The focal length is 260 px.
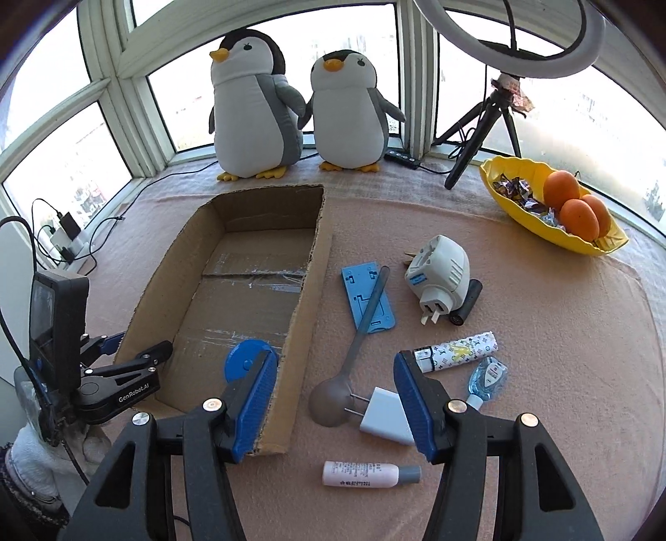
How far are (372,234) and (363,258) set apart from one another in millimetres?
41

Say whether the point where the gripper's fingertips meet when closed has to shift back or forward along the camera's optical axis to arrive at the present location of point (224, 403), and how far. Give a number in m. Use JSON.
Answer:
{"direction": "back", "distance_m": 0.055}

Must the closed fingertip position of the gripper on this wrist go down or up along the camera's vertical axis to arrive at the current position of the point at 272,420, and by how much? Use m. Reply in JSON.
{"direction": "down", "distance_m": 0.043}

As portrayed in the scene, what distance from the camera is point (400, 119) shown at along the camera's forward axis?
1.072 ft

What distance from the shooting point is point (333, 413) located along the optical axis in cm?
19.0

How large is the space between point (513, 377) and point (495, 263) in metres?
0.139

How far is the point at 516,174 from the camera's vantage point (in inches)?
13.06

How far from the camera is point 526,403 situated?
169 millimetres

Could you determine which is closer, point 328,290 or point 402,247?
point 328,290

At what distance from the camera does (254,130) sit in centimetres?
36.6

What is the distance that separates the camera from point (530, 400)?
0.555 feet

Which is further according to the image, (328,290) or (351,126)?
(351,126)

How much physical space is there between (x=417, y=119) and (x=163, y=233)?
1.585 ft

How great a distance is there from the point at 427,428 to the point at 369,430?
11.3 cm

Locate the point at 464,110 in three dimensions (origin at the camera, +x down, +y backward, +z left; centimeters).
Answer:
(-33.3, -34.5, -24.0)

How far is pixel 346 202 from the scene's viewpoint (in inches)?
13.82

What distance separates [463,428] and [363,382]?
150mm

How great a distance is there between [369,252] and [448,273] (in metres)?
0.110

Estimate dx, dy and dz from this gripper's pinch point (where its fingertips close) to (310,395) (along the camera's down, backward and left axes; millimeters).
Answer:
(50, -68, 21)

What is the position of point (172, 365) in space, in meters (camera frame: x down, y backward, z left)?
(0.080, -0.225, 0.171)

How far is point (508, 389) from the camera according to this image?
0.595ft

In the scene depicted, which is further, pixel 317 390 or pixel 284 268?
pixel 284 268

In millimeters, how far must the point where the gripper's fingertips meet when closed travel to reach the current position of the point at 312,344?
106

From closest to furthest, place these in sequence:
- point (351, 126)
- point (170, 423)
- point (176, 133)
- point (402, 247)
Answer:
1. point (170, 423)
2. point (402, 247)
3. point (351, 126)
4. point (176, 133)

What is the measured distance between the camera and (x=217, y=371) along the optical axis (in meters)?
0.218

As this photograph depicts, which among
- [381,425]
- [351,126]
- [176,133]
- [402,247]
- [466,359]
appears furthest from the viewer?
[176,133]

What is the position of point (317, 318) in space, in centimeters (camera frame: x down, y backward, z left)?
(2.8, -24.7, 1.6)
